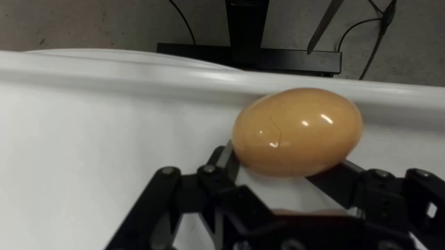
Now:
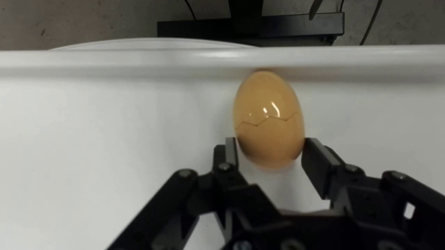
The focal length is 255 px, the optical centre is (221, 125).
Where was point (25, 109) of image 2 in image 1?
out of view
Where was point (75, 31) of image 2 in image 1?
[75, 44]
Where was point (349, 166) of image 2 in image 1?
on the gripper
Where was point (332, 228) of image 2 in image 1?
on the gripper
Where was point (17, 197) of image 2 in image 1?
out of view
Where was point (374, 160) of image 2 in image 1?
hidden
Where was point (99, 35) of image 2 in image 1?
hidden
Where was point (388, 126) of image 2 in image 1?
hidden
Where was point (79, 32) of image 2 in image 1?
[78, 45]
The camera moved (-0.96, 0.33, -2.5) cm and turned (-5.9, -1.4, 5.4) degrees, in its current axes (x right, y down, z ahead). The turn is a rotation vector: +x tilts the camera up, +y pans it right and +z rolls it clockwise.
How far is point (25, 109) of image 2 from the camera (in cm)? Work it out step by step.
In image 1: out of view, so can't triangulate
Depth by eye: about 22.7 cm
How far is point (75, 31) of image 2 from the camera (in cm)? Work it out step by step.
In image 1: (75, 44)
Lens distortion: small
Corrected for the turn = (75, 44) rotated by (5.9, 1.4, -5.4) degrees = (70, 30)
Parallax in x = 70 - 75 = -5 px, too small to triangulate
Depth by eye: about 105.4 cm
